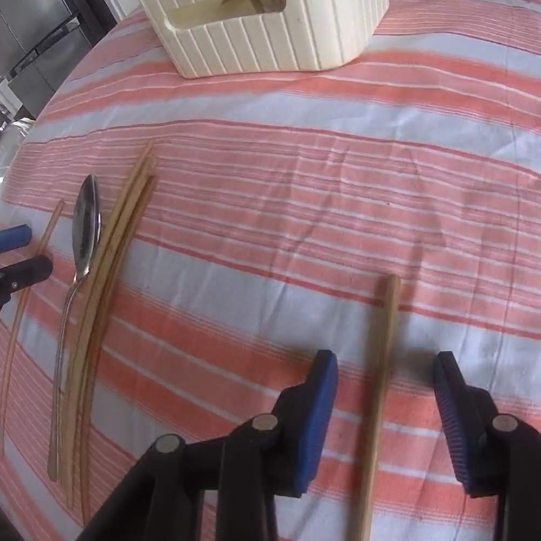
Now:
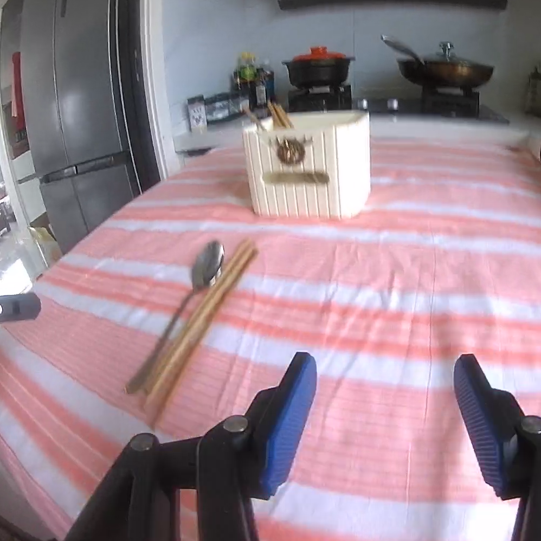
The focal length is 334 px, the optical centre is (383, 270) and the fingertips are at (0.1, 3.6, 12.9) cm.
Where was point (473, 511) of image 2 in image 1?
out of view
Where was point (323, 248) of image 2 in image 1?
[269, 156]
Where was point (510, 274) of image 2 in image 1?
out of view
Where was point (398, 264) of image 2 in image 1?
[432, 214]
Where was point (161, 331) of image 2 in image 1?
[53, 370]
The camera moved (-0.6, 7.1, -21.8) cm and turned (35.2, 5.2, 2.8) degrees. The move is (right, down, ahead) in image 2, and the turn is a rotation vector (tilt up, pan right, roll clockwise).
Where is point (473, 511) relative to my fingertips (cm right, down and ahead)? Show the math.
In image 1: out of view, so can't triangulate
Depth ≈ 14.6 cm
Right of the camera ≈ 5.0 cm
Down from the camera ≈ 13.5 cm
Offset = (right, down, depth) - fingertips = (5.0, 13.5, 14.6) - (0.1, 3.6, 12.9) = (4.9, 9.9, 1.7) cm
Between the fingers? no
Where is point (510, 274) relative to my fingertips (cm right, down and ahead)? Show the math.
In image 1: out of view, so can't triangulate
Depth ≈ 33.5 cm
Right of the camera ≈ 13.4 cm
Down from the camera ≈ 0.3 cm
Offset = (right, down, depth) - fingertips = (13.4, 0.3, 33.5) - (0.1, 3.6, 12.9) = (13.3, -3.3, 20.6) cm
Between the fingers? no
